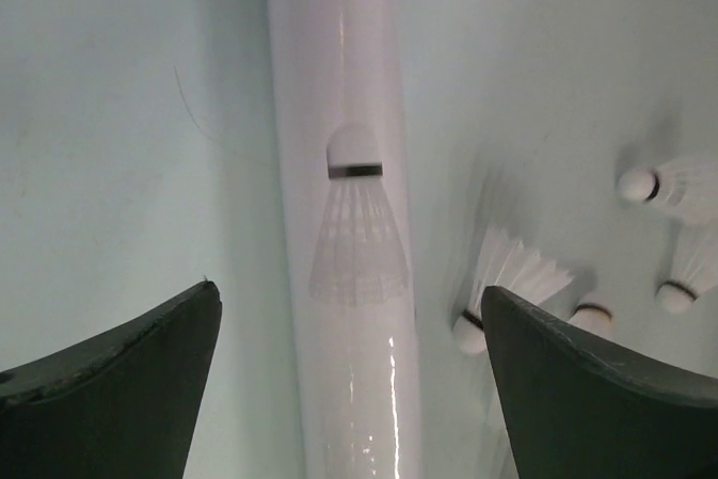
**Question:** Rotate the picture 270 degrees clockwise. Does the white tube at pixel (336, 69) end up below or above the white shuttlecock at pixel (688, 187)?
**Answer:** below

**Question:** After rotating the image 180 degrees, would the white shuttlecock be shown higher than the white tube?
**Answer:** yes

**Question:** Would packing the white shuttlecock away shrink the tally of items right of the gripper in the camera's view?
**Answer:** yes

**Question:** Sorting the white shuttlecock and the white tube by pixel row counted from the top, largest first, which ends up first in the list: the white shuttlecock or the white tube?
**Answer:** the white shuttlecock

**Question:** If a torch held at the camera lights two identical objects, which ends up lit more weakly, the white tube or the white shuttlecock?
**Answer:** the white shuttlecock

